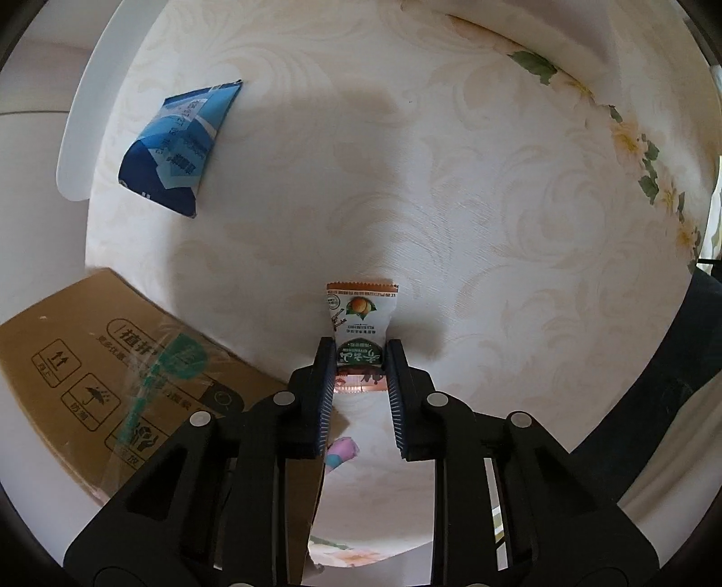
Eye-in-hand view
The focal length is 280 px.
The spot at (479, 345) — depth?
About 12.2cm.
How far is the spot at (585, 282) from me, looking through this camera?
I'd estimate 11.0cm.
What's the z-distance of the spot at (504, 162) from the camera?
Maybe 9.7cm.
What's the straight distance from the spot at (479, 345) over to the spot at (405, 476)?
~11.4cm
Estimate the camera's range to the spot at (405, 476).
The camera is 15.5cm from the spot at (405, 476).
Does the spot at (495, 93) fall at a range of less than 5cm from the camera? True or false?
False.
